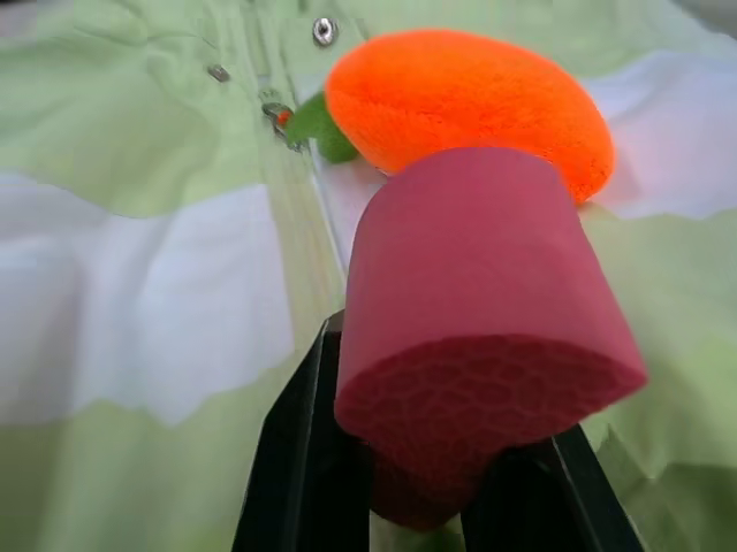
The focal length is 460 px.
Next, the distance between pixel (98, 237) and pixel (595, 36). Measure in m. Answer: 0.253 m
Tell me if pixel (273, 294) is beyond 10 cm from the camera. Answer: yep
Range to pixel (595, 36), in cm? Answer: 23.4 cm
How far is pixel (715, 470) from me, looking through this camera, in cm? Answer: 8.9 cm
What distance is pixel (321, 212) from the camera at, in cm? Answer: 17.4 cm
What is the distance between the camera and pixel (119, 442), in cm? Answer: 11.0 cm
